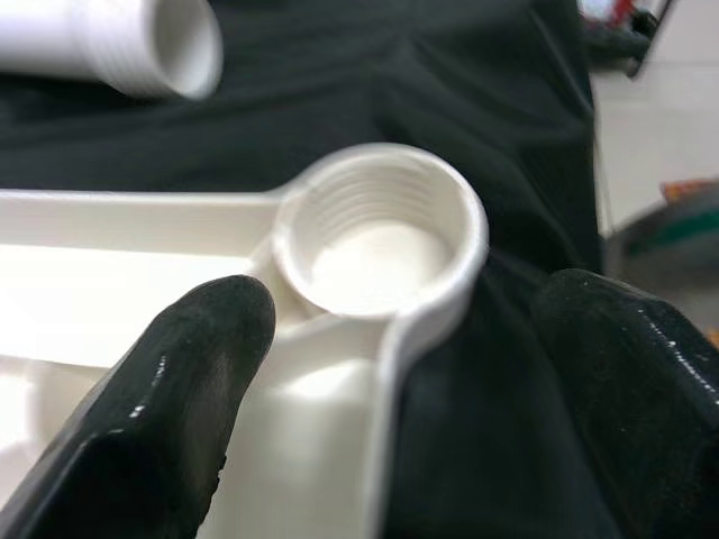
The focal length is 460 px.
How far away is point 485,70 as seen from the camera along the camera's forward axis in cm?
19.8

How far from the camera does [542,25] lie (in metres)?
0.221

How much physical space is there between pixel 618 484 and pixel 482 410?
53 mm

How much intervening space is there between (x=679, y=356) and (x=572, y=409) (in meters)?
0.026

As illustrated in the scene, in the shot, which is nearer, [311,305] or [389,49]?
[311,305]

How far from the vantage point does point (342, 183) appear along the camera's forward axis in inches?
5.89

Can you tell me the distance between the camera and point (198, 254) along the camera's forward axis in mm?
167

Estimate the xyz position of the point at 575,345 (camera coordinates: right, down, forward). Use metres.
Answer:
(0.038, 0.015, 0.085)

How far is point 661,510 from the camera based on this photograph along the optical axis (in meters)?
0.062

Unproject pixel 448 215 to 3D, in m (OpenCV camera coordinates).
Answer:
(0.026, -0.017, 0.147)

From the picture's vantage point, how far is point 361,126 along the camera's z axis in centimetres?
18.2

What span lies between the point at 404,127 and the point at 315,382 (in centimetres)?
10.5

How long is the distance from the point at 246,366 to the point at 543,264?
0.108 metres

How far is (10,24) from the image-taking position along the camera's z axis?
0.207 metres

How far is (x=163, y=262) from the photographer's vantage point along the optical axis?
0.549 ft

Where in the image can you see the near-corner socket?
(381, 230)

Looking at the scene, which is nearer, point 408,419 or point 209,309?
point 209,309

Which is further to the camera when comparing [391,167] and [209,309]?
[391,167]
